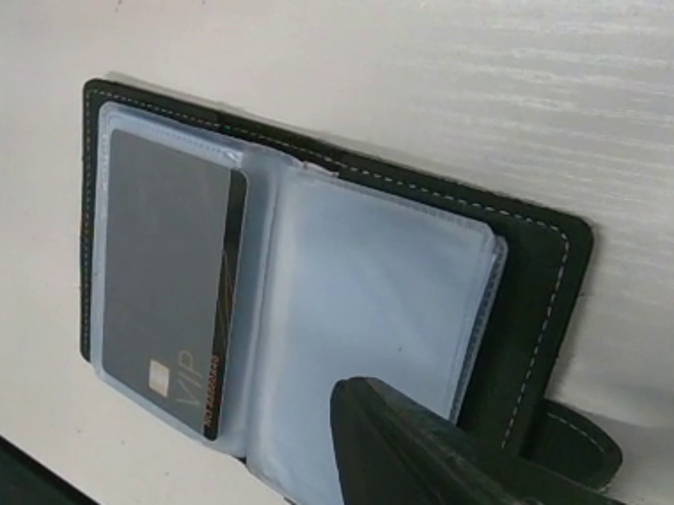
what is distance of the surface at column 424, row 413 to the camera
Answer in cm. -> 12.0
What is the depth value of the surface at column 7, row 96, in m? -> 0.277
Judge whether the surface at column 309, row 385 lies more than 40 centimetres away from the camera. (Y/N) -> N
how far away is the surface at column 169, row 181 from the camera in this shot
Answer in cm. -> 21.5
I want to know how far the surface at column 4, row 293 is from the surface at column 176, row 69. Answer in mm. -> 146
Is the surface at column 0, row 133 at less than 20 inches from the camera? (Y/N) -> Y
